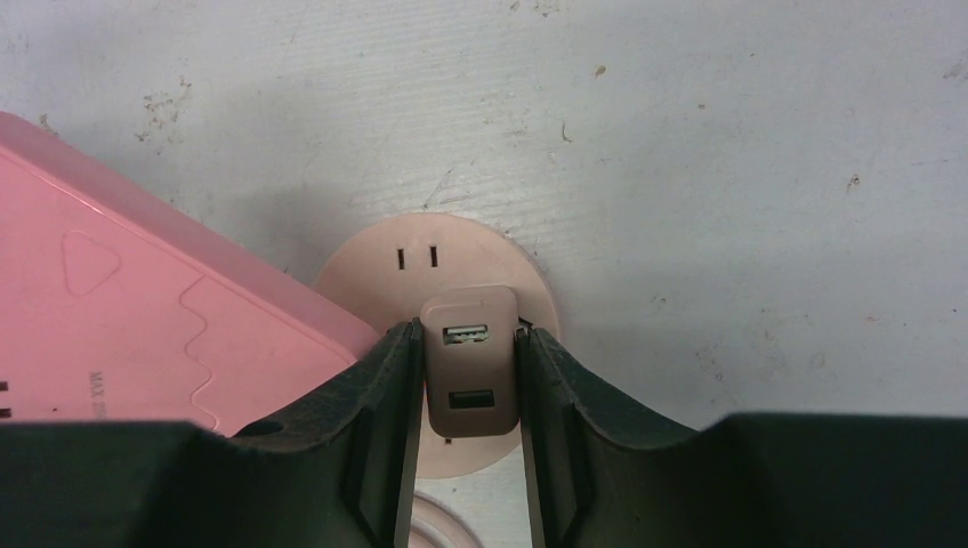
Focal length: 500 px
Forward gap along the tool axis between gripper tips and the round pink socket near (484, 244)? Measure in cm. Leave out the unit.
4.2

fingers to the small pink plug near (468, 389) how far
Measure in cm. Leave out the unit.
1.9

For alignment with the round pink socket near (484, 244), what lateral step should the arm take? Measure in cm.
0.5 to the right

